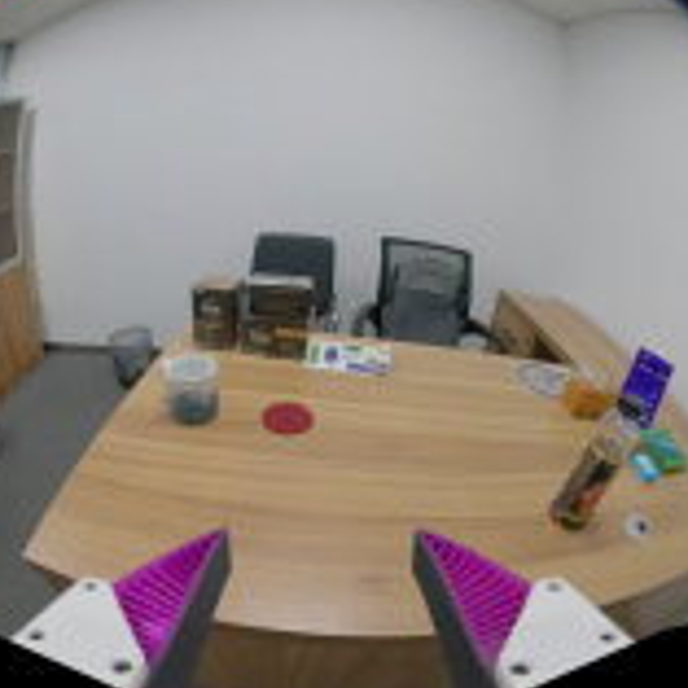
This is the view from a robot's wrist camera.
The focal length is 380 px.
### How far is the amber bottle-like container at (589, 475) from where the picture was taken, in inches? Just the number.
17.5

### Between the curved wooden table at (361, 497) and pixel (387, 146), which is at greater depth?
pixel (387, 146)

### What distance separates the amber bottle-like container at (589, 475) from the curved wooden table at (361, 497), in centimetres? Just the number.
34.2

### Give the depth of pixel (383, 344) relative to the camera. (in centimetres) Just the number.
99.1

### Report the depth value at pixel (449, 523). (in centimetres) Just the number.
48.2

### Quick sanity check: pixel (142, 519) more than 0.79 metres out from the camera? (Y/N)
N

